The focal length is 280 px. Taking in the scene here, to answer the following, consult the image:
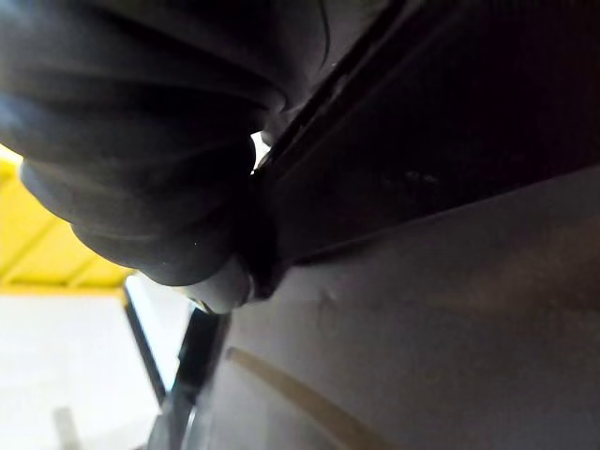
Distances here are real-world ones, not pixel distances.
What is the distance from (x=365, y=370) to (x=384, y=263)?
0.078 ft

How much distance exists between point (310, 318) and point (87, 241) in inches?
2.37

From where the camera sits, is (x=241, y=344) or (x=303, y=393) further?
(x=241, y=344)

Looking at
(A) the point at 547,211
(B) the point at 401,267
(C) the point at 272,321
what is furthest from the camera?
(C) the point at 272,321

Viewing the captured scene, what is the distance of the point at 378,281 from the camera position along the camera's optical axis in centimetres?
6.3

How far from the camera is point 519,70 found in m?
0.049

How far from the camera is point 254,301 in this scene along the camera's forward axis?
10.8 cm

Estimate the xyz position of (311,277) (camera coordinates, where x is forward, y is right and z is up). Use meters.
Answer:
(0.083, 0.005, -0.012)

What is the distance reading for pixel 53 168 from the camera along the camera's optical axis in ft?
0.174

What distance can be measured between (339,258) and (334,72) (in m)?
0.046

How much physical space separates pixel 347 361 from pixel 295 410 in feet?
0.078

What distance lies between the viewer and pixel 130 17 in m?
0.040

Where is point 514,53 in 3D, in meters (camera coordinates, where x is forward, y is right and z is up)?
(0.049, 0.039, 0.032)

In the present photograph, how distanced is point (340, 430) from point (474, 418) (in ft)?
0.101

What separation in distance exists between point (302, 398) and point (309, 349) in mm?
13

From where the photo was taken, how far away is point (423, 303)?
5.3cm

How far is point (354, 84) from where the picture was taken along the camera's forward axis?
6.8 centimetres

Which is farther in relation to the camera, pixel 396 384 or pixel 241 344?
pixel 241 344

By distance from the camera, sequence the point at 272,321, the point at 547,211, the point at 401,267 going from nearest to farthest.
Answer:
the point at 547,211 → the point at 401,267 → the point at 272,321

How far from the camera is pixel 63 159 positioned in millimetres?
50

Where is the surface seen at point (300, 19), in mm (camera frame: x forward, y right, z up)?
(54, 1, 42)

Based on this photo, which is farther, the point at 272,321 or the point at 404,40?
the point at 272,321

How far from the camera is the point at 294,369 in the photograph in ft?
0.276
